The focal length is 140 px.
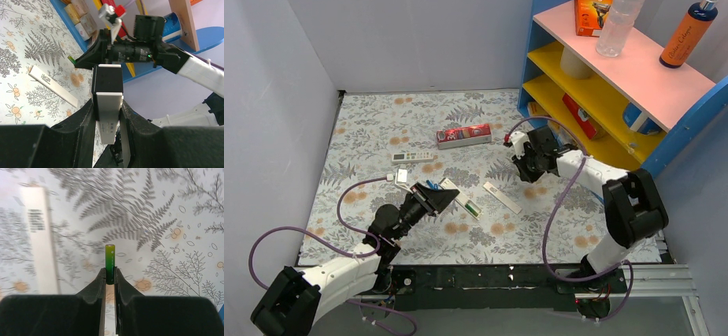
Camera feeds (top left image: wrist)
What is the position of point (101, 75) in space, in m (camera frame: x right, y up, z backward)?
(-0.006, 0.007, -0.102)

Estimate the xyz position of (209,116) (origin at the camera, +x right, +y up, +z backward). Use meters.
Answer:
(0.300, -0.094, -0.406)

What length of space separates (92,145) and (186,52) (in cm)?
33.9

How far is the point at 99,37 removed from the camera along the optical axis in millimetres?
326

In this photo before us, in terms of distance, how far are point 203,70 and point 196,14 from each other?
444 millimetres

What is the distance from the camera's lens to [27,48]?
296 mm

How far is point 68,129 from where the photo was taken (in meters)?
0.067

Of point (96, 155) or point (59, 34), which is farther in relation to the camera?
point (59, 34)

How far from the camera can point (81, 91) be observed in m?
0.436

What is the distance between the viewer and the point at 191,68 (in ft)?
1.135

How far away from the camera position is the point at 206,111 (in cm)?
41.5

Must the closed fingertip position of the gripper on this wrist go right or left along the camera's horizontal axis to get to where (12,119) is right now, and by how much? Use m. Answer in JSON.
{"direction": "left", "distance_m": 0.152}

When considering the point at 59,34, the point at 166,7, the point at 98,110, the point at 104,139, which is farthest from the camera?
the point at 166,7

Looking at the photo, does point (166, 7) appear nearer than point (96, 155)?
No

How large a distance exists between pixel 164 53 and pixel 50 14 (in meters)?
0.371

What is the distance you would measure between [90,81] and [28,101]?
0.278 meters

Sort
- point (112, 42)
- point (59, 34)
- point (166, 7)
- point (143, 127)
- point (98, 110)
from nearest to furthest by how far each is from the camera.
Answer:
point (143, 127), point (98, 110), point (112, 42), point (59, 34), point (166, 7)

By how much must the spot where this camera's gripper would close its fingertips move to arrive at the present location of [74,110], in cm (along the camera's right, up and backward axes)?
(-9.0, -5.0, -21.9)

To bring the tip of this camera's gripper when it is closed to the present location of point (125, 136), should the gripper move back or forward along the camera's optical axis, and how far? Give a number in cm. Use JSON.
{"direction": "back", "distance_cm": 6.0}

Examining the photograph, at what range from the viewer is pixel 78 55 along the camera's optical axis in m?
0.508

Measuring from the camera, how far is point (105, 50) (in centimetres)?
32.8

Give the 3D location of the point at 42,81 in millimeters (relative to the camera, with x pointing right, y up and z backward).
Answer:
(-145, 7, -296)

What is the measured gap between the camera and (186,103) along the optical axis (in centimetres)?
73.4

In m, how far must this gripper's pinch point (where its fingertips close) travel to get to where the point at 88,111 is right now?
0.049

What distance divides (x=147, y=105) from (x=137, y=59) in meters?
0.500

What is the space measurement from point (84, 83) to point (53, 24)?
0.209m
